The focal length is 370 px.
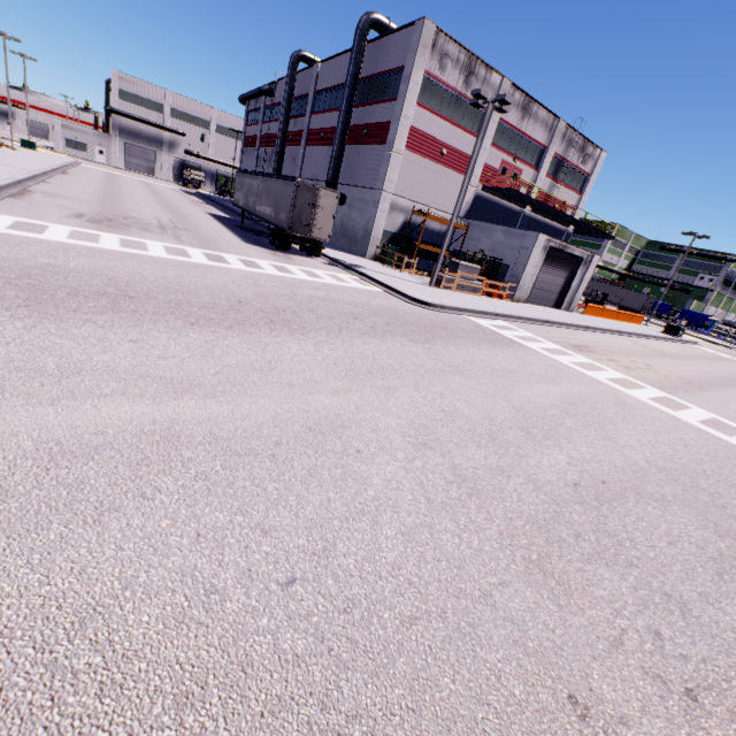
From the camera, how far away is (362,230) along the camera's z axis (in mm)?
28781

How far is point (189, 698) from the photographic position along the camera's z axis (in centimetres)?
224

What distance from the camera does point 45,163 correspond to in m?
32.2

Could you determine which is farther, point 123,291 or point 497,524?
point 123,291

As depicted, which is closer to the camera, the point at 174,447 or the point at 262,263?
the point at 174,447

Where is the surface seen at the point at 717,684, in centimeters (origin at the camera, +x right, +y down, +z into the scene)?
(307, 279, 324)

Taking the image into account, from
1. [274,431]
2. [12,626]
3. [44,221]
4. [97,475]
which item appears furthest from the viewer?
[44,221]

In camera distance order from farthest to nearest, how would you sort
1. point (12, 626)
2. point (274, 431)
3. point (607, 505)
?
point (607, 505) > point (274, 431) > point (12, 626)

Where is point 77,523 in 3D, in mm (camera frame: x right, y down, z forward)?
(-2426, 1302, 3074)

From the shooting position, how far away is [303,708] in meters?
2.34

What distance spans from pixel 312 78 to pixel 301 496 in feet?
143

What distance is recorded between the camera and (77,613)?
249cm

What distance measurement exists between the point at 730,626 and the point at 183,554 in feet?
18.3

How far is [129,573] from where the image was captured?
111 inches

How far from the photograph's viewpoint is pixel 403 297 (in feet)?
57.4

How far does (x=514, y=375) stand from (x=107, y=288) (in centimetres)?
1056

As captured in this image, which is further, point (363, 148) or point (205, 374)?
point (363, 148)

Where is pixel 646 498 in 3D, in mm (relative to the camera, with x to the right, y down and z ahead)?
(4514, 2113, 5957)

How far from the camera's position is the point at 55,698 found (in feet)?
6.86

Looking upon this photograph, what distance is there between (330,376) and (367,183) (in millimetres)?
25585

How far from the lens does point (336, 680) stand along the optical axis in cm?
253

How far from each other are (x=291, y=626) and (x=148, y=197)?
124 ft

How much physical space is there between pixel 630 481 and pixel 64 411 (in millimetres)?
8466
